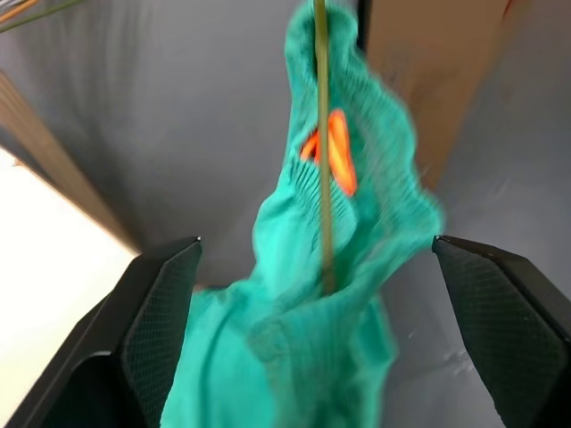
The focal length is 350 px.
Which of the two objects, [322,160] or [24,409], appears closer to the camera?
[24,409]

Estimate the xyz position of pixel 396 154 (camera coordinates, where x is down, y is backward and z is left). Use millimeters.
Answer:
(-23, -134, -43)

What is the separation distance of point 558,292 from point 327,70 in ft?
0.326

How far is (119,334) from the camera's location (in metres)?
0.061

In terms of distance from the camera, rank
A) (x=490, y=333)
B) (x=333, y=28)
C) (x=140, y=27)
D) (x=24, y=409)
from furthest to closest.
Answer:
1. (x=140, y=27)
2. (x=333, y=28)
3. (x=490, y=333)
4. (x=24, y=409)

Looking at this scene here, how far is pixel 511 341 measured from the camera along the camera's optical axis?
0.238 feet

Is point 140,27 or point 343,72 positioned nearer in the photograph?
point 343,72

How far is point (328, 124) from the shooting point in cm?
14.1

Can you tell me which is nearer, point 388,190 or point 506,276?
point 506,276

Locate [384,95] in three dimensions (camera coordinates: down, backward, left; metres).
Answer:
(-0.046, -0.136, -0.039)

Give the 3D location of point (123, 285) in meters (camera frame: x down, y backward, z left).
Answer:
(0.015, -0.072, 0.033)

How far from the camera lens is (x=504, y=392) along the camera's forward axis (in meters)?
0.074

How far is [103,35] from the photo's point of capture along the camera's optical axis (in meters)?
0.494

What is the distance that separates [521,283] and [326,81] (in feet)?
0.304

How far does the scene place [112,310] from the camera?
0.066 metres

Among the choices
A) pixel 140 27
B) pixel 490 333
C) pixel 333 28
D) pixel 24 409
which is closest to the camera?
pixel 24 409

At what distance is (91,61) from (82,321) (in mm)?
586

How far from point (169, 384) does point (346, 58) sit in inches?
4.72

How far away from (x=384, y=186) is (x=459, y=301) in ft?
0.176

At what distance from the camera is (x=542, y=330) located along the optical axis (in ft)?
0.214

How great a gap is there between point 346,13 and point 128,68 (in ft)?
1.662

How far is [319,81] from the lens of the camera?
0.131 m

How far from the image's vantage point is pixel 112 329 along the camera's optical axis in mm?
62
